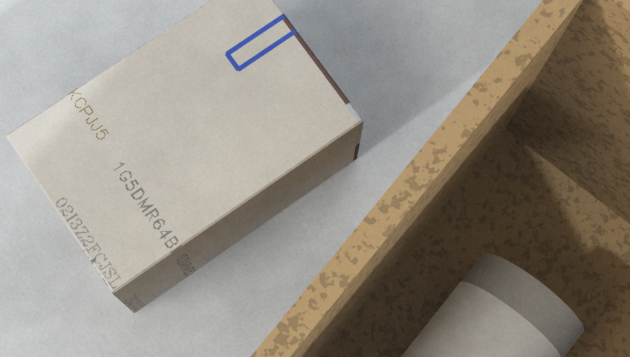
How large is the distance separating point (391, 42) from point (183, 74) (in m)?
0.11

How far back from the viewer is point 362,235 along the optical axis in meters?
0.36

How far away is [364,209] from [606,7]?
0.587 ft

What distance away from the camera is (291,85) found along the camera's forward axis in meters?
0.48

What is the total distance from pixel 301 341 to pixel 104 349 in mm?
190

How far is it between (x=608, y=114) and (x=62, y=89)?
9.41 inches

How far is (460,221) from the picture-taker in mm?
533

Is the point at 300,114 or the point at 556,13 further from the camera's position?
the point at 300,114

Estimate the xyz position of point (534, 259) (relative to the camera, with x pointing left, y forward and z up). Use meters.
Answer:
(-0.094, 0.530, -0.035)

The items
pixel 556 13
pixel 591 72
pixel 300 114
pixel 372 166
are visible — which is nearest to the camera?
pixel 556 13

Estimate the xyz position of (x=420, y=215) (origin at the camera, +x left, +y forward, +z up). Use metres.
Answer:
(-0.037, 0.431, -0.013)

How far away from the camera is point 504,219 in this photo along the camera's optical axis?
0.53m

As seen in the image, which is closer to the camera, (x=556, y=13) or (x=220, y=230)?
(x=556, y=13)

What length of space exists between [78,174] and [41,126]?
0.02 metres

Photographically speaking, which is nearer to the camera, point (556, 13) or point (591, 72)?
point (556, 13)

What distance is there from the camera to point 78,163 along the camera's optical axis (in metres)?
0.47

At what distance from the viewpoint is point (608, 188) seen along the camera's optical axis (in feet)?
1.69

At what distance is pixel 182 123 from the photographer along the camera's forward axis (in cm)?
47.9

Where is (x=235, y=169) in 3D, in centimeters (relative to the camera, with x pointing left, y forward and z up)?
(3.0, 47.5, 0.3)

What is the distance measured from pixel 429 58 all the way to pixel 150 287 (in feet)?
0.53

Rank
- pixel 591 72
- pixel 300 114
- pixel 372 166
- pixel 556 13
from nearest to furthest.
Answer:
pixel 556 13 < pixel 591 72 < pixel 300 114 < pixel 372 166

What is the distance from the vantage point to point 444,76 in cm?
55.1

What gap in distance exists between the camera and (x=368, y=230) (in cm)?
36.2
